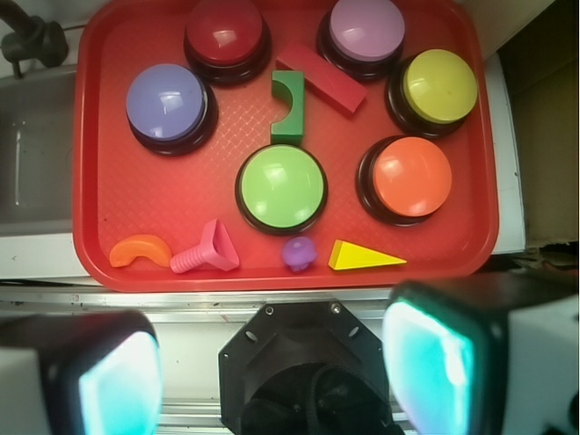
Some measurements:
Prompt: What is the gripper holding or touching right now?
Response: Nothing.

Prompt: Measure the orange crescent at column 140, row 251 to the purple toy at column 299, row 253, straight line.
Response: 5.7 in

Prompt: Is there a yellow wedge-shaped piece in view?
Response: Yes, there is a yellow wedge-shaped piece.

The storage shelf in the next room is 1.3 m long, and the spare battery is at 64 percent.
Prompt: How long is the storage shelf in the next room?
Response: The storage shelf is 1.3 m long.

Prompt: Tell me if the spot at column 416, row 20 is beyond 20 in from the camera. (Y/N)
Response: N

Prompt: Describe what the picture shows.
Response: A red tray holds six round, colorful push buttons with dark bases and several small, brightly colored toy pieces, with the gripper's two fingers blurred at the bottom edge.

